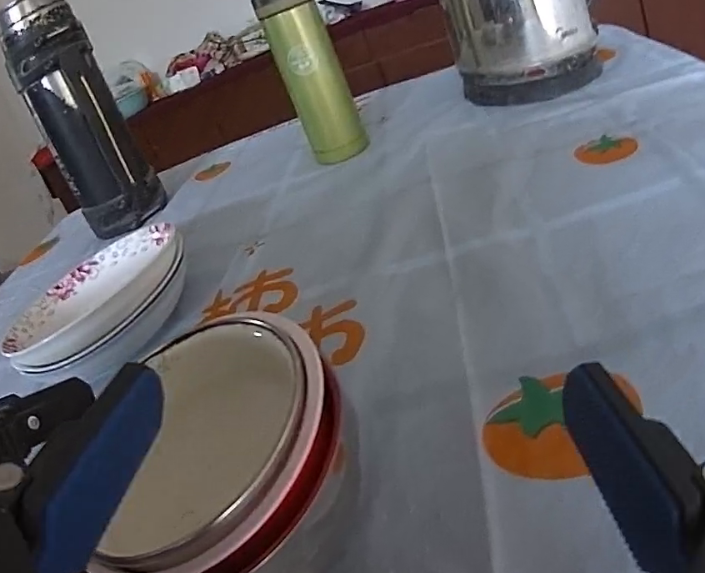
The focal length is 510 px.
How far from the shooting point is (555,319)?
22.7cm

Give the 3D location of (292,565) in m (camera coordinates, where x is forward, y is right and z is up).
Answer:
(0.130, -0.017, -0.080)

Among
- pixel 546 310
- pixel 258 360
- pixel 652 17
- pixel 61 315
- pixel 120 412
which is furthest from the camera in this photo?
pixel 652 17

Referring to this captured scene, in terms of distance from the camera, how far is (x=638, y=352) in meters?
0.19

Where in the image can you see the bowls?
(223,454)

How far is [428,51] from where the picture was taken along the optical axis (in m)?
1.97

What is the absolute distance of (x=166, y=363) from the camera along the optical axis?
20.0 cm

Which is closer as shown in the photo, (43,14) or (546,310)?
(546,310)

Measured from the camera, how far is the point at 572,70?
0.43m

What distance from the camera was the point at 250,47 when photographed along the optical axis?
7.236ft

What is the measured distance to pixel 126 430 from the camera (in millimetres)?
93

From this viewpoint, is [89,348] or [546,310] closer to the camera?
[546,310]

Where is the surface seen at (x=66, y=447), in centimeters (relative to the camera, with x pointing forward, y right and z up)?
(7.8, -5.1, -3.0)

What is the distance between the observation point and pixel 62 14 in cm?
47.3

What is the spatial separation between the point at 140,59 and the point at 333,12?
113.6 centimetres

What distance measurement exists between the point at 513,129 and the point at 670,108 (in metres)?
0.14

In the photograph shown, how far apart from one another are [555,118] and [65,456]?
430mm

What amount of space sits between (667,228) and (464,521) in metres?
0.19
